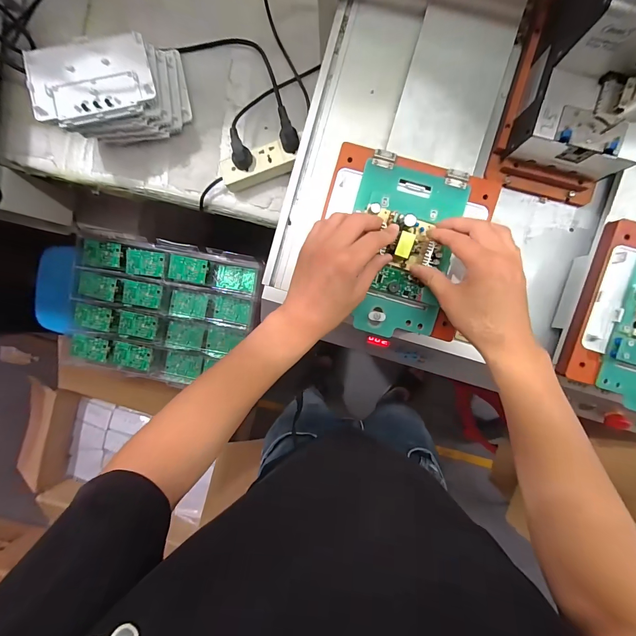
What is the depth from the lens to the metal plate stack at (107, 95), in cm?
54.8
